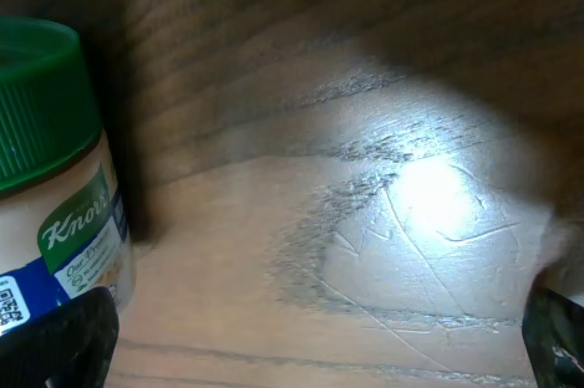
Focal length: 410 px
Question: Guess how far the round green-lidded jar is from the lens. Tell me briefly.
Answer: Around 9 centimeters.

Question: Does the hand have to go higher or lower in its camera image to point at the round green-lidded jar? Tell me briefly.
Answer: Up, in the image.

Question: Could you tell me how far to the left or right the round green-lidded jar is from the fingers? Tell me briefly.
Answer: Maybe 6 centimeters left.

